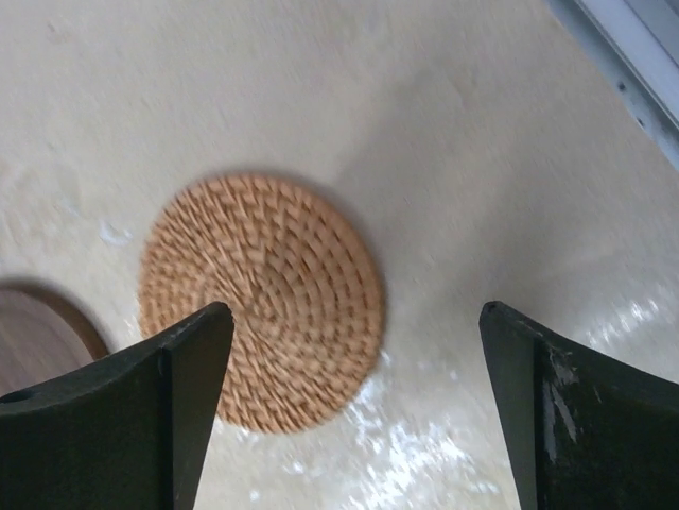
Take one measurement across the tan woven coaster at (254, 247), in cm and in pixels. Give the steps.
True size ≈ 9.9 cm
Edges: (174, 200), (354, 395)
Apparent size = √((354 − 174)² + (395 − 200)²) = 265 px
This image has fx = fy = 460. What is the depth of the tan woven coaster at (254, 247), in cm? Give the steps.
Depth = focal length × true size / apparent size = 460 × 9.9 / 265 = 17.2 cm
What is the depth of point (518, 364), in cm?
11.6
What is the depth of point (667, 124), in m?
0.147
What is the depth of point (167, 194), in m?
0.173
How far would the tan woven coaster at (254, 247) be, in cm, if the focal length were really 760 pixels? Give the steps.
Depth = focal length × true size / apparent size = 760 × 9.9 / 265 = 28.4 cm
